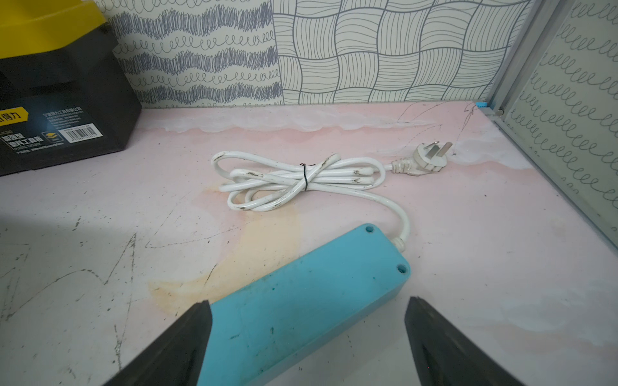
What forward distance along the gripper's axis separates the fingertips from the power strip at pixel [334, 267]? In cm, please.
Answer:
5.5 centimeters.
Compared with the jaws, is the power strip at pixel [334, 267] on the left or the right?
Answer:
Right.
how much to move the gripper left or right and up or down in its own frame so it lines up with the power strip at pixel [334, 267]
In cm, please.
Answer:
Right by 2.0 centimeters, down by 3.0 centimeters.
